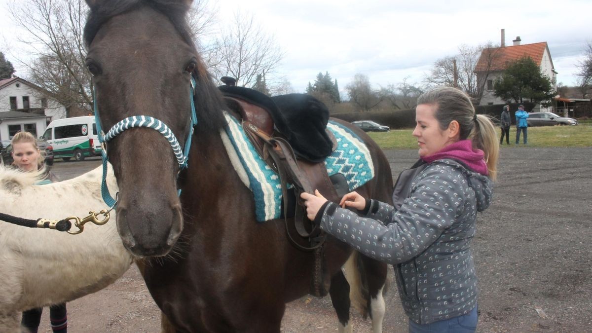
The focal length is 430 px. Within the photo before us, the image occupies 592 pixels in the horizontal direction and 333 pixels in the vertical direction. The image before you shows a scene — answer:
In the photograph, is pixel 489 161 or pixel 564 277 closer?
pixel 489 161

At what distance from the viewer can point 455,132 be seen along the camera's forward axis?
1.90m

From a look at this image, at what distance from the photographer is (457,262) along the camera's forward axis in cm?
193

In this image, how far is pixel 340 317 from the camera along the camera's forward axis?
3316mm

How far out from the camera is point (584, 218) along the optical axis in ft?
20.4

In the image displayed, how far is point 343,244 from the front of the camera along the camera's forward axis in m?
2.68

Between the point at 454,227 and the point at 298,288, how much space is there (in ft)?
3.16

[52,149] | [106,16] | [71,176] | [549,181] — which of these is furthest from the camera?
[52,149]

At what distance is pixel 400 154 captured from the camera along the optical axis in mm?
16172

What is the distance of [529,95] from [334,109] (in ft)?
66.1

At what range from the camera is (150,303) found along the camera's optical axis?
4277 mm

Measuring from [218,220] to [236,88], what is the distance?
910mm

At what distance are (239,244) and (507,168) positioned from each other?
11.2 metres

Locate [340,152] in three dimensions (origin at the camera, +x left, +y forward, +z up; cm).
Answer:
(-29, 279, 9)

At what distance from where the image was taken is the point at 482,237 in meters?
5.66

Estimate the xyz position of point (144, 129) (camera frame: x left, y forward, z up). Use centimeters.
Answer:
(51, 144, 12)

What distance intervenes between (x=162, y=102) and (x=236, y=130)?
665 mm

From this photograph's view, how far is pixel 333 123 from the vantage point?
11.1 ft

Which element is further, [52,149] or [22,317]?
[52,149]

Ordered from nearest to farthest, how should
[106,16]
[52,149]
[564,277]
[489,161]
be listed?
[106,16]
[489,161]
[564,277]
[52,149]

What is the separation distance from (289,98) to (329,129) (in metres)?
0.47

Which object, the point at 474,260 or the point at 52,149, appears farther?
the point at 52,149

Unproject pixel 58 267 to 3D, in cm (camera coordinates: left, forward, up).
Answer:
(157, 285, -67)
